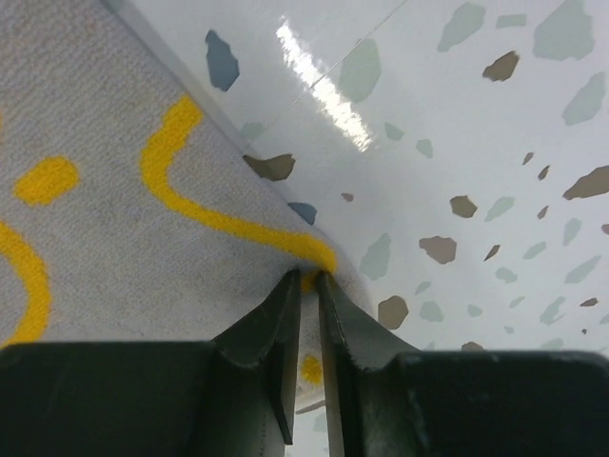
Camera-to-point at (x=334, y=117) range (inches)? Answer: about 4.8in
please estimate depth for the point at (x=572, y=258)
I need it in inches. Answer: about 7.0in
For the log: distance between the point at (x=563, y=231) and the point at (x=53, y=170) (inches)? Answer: about 7.9in
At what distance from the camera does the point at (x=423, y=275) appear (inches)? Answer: about 6.5in
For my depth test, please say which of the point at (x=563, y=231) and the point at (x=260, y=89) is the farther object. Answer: the point at (x=563, y=231)
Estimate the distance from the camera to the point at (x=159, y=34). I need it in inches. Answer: about 4.0in
